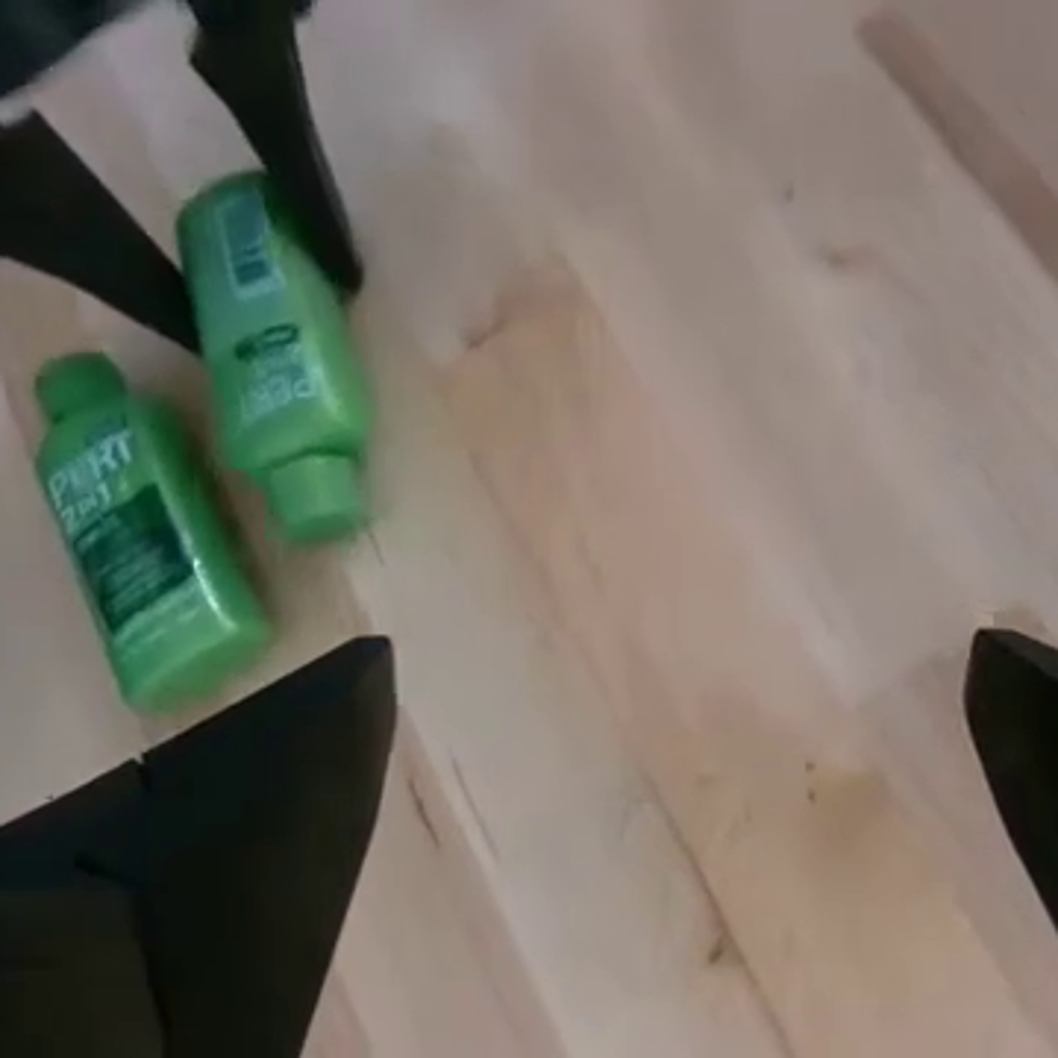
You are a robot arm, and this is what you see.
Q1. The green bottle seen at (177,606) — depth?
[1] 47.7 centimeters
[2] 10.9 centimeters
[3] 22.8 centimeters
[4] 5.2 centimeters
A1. 3

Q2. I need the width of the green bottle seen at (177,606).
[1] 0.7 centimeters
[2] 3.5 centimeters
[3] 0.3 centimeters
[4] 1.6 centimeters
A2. 2

